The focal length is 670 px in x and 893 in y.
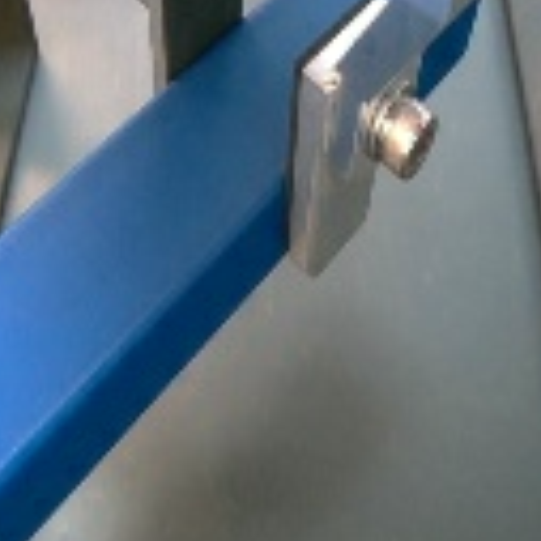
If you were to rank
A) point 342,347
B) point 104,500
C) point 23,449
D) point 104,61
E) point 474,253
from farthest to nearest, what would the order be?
point 104,61 > point 474,253 > point 342,347 > point 104,500 > point 23,449

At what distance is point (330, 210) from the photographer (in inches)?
4.98

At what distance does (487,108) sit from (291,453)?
0.14 m

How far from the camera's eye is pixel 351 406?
224 millimetres

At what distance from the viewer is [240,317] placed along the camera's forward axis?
23.7 cm

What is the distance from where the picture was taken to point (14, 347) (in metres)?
0.11

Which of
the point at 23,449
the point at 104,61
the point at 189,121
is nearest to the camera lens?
the point at 23,449

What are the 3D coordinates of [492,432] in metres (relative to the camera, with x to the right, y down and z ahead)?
(0.073, 0.040, 0.223)

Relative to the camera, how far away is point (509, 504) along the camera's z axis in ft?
0.70

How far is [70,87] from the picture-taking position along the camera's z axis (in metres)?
0.28

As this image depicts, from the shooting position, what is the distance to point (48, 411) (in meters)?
0.10

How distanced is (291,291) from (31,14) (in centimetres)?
14.2

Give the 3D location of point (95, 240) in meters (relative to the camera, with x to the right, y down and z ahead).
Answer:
(-0.032, -0.004, 0.121)

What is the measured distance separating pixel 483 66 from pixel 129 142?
20.9 cm

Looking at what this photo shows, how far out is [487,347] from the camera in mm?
237

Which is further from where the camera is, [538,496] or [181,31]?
[538,496]

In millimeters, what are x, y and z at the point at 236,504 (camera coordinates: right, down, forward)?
(-11, 55, 208)

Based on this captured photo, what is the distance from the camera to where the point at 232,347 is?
0.23 meters

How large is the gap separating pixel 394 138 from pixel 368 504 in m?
0.12

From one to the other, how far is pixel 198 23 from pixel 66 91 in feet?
0.51

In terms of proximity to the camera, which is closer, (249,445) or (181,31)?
(181,31)

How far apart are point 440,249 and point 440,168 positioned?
0.03m

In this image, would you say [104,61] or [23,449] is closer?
[23,449]
